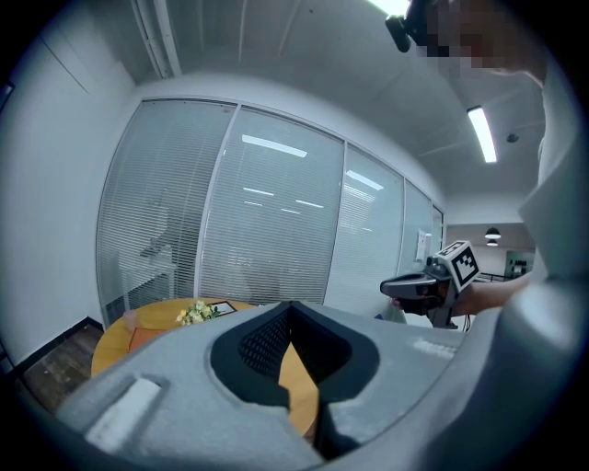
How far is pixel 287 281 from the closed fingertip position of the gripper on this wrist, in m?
1.076

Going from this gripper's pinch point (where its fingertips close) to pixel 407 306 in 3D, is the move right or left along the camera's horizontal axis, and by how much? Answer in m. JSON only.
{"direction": "right", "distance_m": 0.224}

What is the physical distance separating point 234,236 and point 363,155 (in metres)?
1.646

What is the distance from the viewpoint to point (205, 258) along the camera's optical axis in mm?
931

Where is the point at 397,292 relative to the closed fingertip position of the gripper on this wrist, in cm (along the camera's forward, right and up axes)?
(9.9, 18.3, -5.3)

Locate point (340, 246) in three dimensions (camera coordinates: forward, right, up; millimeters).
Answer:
(1290, 462, -116)

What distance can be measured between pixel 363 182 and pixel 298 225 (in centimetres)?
92.5

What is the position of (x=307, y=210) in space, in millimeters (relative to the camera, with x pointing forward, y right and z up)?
(1183, 129, 207)

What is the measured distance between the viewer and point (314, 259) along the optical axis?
1203mm

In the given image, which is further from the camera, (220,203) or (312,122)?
(312,122)

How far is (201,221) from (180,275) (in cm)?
44.9

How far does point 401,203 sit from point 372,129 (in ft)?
3.724

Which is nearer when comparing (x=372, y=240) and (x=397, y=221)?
(x=372, y=240)

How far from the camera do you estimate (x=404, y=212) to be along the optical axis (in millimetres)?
1665

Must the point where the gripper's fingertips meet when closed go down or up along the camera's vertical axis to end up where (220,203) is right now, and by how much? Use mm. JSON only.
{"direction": "up", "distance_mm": 282}

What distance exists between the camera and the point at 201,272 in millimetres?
918

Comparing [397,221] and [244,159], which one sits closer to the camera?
[244,159]

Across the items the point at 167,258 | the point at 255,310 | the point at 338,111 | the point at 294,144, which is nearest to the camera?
the point at 255,310

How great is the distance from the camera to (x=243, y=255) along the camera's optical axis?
1020 mm

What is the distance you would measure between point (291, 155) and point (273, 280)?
1093 mm

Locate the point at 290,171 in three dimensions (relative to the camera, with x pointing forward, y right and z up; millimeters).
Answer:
(1136, -22, 541)

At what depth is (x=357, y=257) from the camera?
4.461 ft

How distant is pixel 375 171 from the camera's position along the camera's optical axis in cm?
147.7

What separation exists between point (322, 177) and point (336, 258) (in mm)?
786

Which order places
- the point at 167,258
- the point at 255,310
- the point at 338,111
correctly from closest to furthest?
the point at 255,310
the point at 167,258
the point at 338,111

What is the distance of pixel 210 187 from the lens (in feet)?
3.041

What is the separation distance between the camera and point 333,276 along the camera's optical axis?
1.265 m
